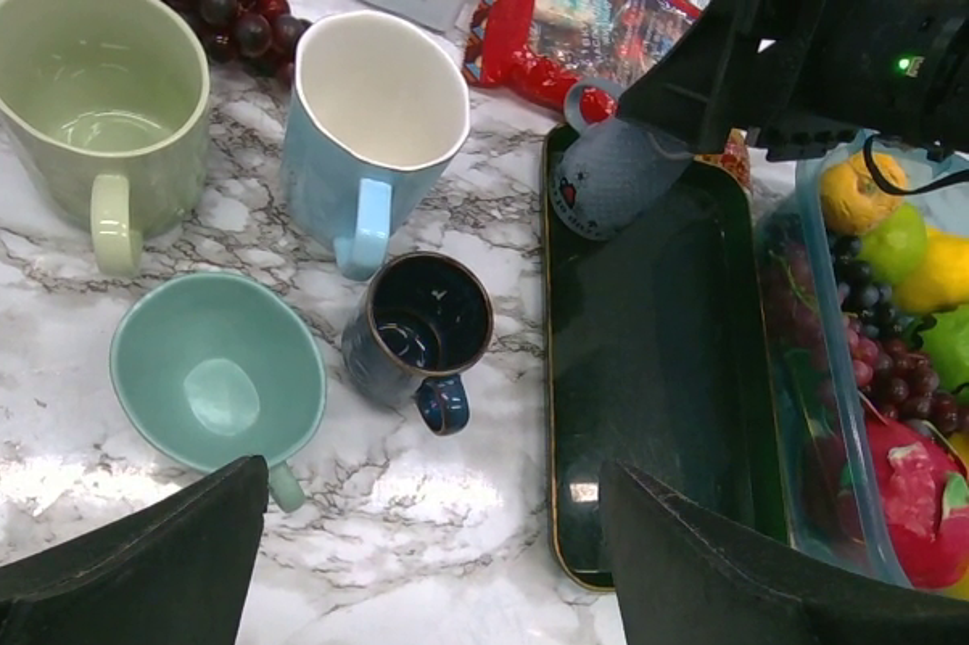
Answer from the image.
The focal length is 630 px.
Could the gripper sweep through the whole left half of the photo and hit the teal cup at (x=216, y=362)?
yes
In a left-right flipped copy of this picture, which side would the teal cup at (x=216, y=362) be on relative to the light blue mug at (x=377, y=124), right or left?
right
With x growing to the right, is centre_x minus the tray at (x=659, y=386)'s x less than zero?
yes
If you scanned the image starting at its right edge, which would you reach last, the light blue mug at (x=377, y=124) or the green mug at (x=97, y=84)?
the green mug
